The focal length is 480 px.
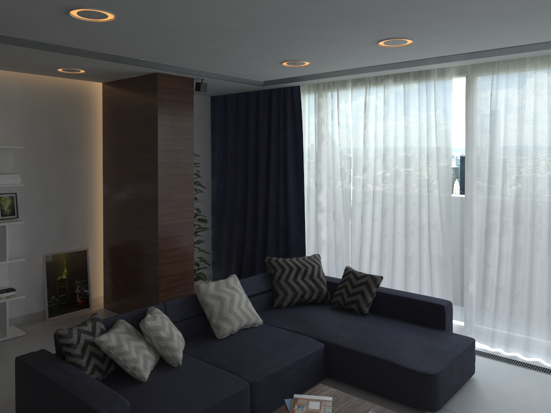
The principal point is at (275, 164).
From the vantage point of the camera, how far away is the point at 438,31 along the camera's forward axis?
3.16m

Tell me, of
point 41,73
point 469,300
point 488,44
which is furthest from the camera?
point 41,73

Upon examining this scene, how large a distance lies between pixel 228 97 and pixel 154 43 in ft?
9.41

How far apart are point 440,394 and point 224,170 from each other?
402cm

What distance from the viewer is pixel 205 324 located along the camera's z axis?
12.7ft

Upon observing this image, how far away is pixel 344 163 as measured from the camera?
17.4 feet

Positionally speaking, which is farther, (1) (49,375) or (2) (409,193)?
(2) (409,193)

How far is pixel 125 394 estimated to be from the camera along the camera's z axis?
279cm

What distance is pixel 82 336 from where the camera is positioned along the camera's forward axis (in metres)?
2.91

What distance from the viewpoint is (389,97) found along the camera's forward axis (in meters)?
4.90

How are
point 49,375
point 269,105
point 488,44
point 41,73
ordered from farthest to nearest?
1. point 269,105
2. point 41,73
3. point 488,44
4. point 49,375

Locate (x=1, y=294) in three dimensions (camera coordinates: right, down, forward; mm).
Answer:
(-2569, 1222, 4454)

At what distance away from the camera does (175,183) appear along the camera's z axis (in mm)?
4855

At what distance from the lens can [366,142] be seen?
16.5 feet

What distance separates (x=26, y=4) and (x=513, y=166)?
3872 mm

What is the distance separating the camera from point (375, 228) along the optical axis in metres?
5.05

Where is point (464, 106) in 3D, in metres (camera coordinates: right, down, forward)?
(1.80, -0.55, 4.53)

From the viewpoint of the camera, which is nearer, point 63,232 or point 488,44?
point 488,44

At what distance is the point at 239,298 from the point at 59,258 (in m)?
2.38

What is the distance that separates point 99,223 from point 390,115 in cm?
348

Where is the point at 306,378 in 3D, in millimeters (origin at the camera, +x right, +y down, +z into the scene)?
(227, 1547, 3431)

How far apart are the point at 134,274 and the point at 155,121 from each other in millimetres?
1625

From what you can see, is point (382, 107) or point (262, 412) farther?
point (382, 107)
